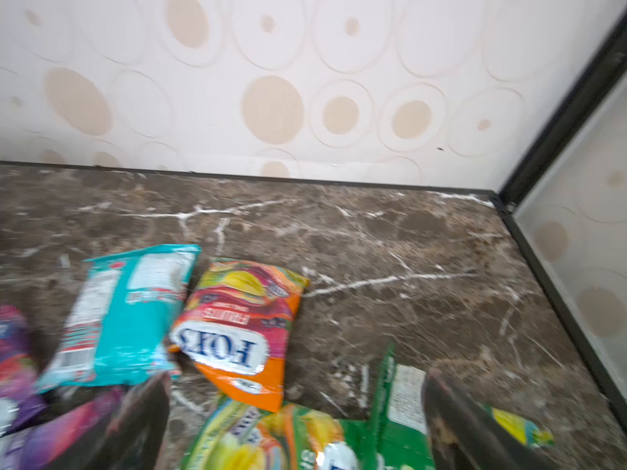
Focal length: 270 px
(1) What lateral correction lines the TCP up with the yellow-green packet at column 285, row 439 in inches?
Solution: left: 0.2
(2) How far should the fingers shift up or down, in the wrist frame, to be in line with the yellow-green packet at column 285, row 439 in inches?
Solution: down: 5.8
(3) how far do the fingers have to go forward to get to the yellow-green packet at column 285, row 439
[inches] Just the number.
Solution: 2.4
